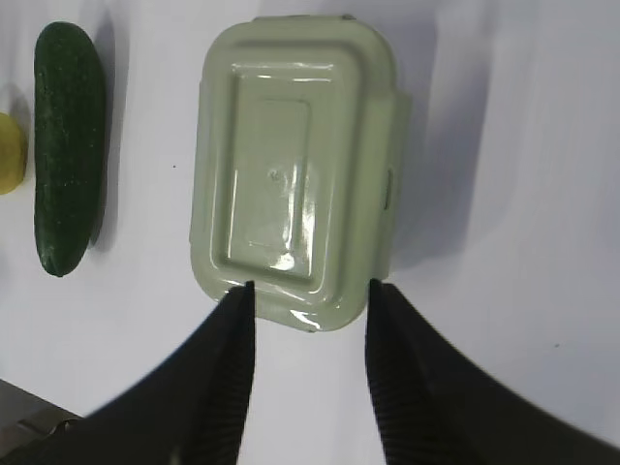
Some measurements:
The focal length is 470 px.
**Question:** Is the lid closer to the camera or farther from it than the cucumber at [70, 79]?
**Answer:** closer

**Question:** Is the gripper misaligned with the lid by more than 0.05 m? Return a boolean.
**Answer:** false

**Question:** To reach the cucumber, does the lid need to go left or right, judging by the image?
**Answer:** left

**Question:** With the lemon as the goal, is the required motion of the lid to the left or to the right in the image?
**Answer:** left

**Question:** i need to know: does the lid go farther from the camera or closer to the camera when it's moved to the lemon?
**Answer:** farther

